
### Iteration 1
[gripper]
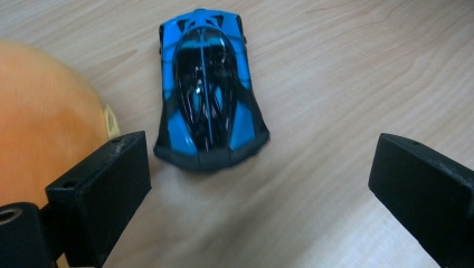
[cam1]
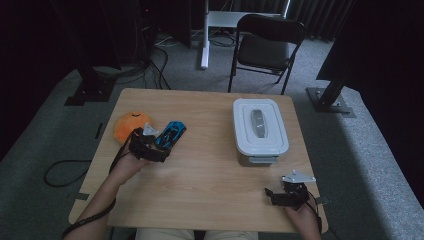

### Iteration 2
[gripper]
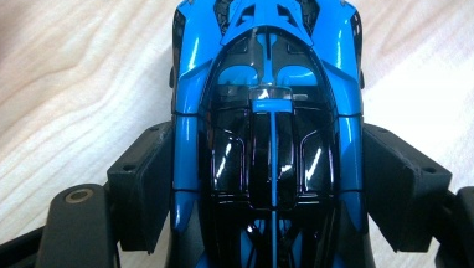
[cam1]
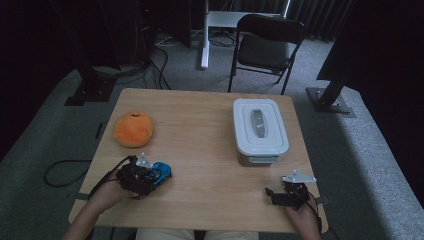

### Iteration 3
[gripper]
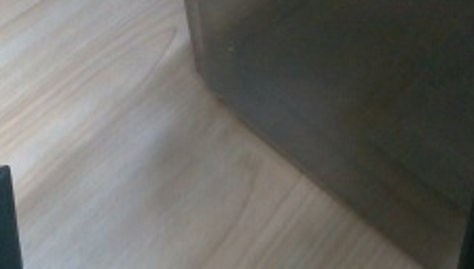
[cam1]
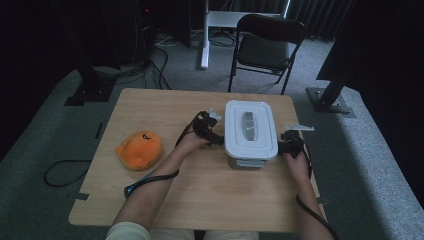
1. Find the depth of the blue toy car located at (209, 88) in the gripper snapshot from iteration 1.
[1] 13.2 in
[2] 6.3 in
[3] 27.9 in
2
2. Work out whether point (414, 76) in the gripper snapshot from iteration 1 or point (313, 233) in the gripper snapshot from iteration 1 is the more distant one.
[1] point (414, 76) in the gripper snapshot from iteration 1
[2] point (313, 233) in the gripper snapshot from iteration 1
1
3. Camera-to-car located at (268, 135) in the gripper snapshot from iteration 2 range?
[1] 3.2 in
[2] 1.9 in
1
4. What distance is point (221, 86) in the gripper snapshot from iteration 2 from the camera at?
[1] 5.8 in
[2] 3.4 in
2
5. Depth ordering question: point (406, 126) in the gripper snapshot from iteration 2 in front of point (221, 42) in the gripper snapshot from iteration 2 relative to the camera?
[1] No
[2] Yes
1
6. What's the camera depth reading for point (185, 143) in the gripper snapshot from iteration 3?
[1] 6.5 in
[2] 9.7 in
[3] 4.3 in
1
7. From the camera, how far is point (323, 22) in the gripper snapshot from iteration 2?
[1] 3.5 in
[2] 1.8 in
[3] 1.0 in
1
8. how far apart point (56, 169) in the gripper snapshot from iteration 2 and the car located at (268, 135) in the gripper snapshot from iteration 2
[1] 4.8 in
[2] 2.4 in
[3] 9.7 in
1
